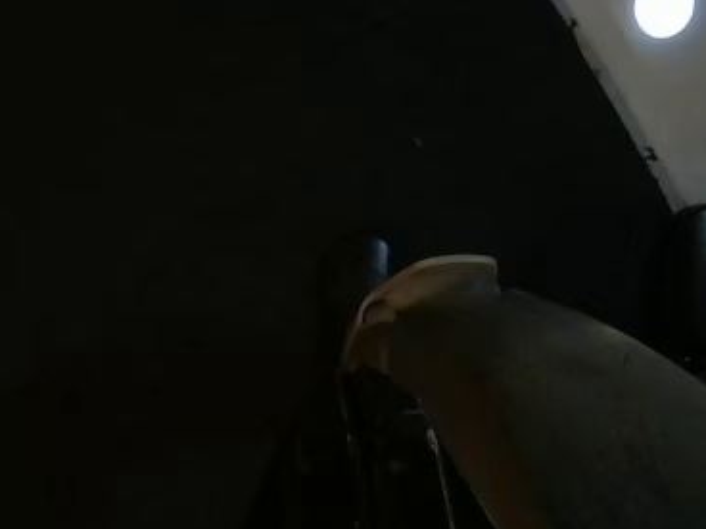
Would you say the spot at pixel (357, 161) sits under 0.29m away from the camera? Reply YES or NO.
NO.
How much farther from the viewer is the spot at pixel (96, 315) than the spot at pixel (614, 510), in metres?
0.482m.
From this vantage point, how far off is the spot at pixel (238, 161), in metres?
0.580m.
How far is it from the spot at pixel (495, 160) over to the spot at pixel (614, 510), in metres?
0.497m.
What's the z-distance of the spot at pixel (495, 160) from the camera, in metres?
0.586m.
